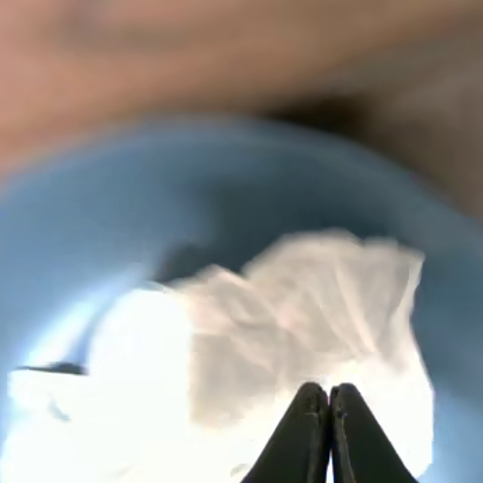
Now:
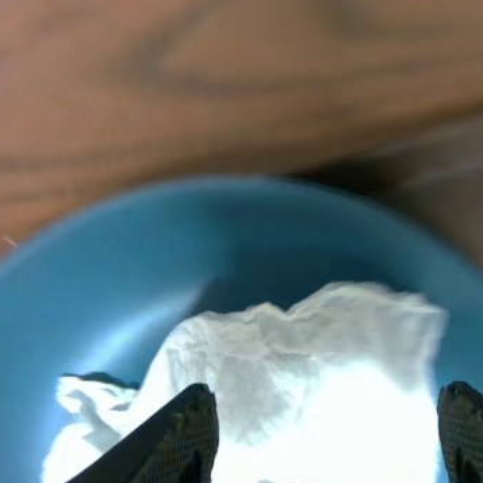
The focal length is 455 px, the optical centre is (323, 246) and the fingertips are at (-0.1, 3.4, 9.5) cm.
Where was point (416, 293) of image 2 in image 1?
[391, 239]
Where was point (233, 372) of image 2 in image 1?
[194, 349]
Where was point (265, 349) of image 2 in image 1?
[227, 320]
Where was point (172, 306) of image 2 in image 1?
[128, 277]
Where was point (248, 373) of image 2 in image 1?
[211, 348]
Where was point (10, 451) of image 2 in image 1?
out of view
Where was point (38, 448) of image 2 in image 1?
out of view
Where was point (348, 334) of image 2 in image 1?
[317, 294]
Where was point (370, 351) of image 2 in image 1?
[343, 310]
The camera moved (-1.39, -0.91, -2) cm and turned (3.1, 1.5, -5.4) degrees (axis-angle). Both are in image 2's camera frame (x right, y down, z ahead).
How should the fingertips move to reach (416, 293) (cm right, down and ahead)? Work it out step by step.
Same point in image 1: (391, 239)
Lens distortion: small
With the camera's turn undone = (391, 239) rotated by (-3.1, -1.5, 5.4) degrees = (378, 269)
Parallax in x = 378 - 416 = -38 px
Pixels from centre = 378 - 323 = 55 px
Depth = (focal length * move right - pixels from centre * move ahead) / parallax = (455 * (-1.39) - 55 * (-2)) / (-38) = (-632.45 - (-110)) / (-38) = -522.45 / (-38) = 13.7 cm
Right of the camera = (x - centre x) * depth / focal length = (416 - 323) * 13.7 / 455 = 2.8 cm
Down from the camera = (y - centre y) * depth / focal length = (293 - 246) * 13.7 / 455 = 1.4 cm
Offset = (right, down, depth) - fingertips = (2.8, 1.4, 13.7) - (-0.1, 3.4, 9.5) = (2.9, -2.0, 4.2) cm
Between the fingers? no
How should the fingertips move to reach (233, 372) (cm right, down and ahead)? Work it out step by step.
Same point in image 1: (194, 349)
Lens distortion: small
With the camera's turn undone = (194, 349) rotated by (-3.1, -1.5, 5.4) degrees = (169, 363)
Parallax in x = 169 - 233 = -64 px
Pixels from centre = 169 - 323 = -154 px
Depth = (focal length * move right - pixels from centre * move ahead) / parallax = (455 * (-1.39) - (-154) * (-2)) / (-64) = (-632.45 - 308) / (-64) = -940.45 / (-64) = 14.7 cm
Right of the camera = (x - centre x) * depth / focal length = (233 - 323) * 14.7 / 455 = -2.9 cm
Down from the camera = (y - centre y) * depth / focal length = (372 - 246) * 14.7 / 455 = 4.1 cm
Offset = (right, down, depth) - fingertips = (-2.9, 4.1, 14.7) - (-0.1, 3.4, 9.5) = (-2.8, 0.7, 5.2) cm
Between the fingers? no
